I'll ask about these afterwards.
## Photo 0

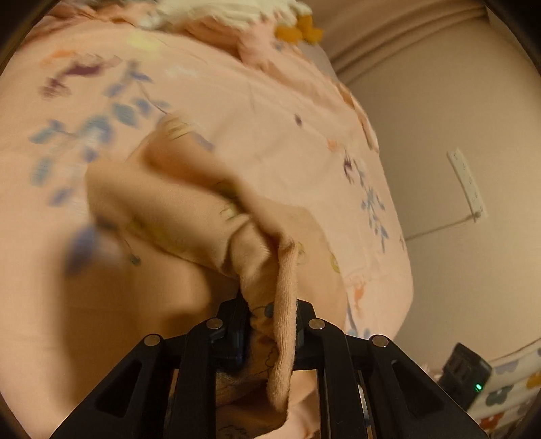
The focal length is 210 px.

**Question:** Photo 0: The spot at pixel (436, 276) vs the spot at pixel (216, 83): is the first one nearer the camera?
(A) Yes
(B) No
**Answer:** (B)

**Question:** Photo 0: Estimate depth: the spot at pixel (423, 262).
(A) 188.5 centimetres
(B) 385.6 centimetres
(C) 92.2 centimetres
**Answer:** (C)

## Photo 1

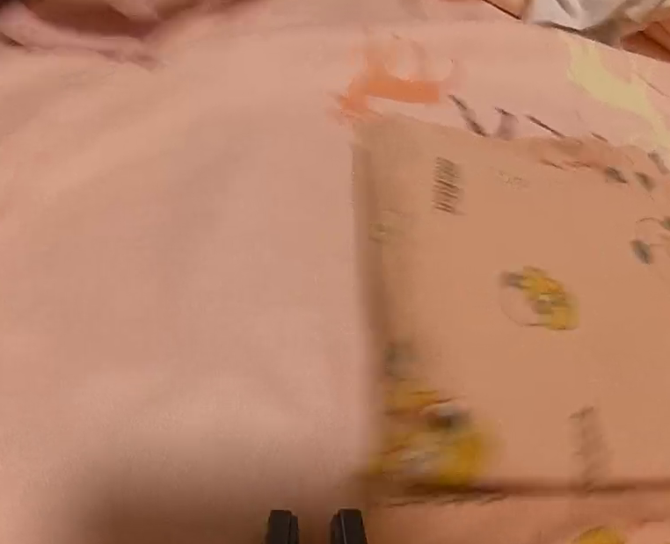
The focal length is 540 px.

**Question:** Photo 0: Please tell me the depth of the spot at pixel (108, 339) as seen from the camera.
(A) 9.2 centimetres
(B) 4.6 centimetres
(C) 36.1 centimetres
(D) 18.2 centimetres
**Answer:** (A)

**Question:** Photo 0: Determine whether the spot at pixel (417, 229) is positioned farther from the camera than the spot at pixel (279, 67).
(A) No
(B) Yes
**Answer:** (B)

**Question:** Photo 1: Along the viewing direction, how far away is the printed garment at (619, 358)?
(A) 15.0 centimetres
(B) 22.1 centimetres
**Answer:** (A)

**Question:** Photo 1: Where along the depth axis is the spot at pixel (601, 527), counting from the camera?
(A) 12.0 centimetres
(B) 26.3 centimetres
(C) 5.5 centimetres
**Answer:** (A)

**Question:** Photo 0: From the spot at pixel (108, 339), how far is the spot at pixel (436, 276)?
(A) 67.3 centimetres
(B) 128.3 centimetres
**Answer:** (B)

